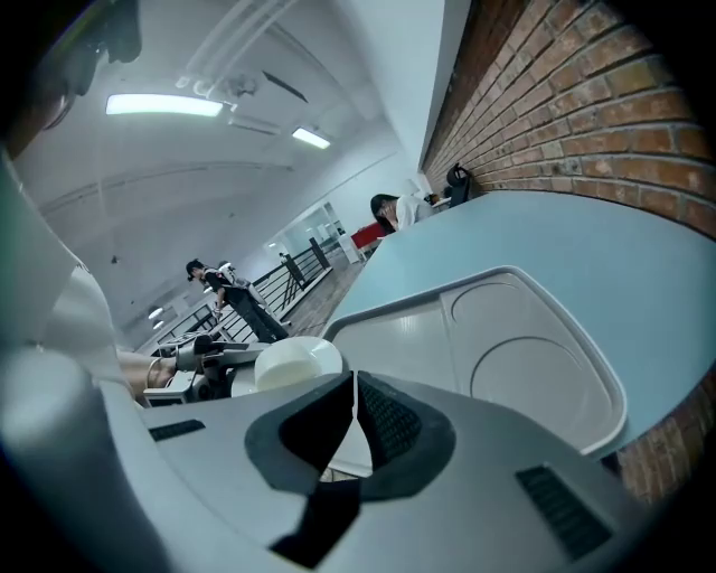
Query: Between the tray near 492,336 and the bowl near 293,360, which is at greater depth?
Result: the bowl
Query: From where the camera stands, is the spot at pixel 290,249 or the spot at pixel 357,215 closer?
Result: the spot at pixel 357,215
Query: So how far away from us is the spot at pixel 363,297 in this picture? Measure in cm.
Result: 45.5 cm
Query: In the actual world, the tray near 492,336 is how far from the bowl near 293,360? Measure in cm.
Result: 22.7 cm
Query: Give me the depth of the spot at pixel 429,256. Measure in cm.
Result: 46.3 cm
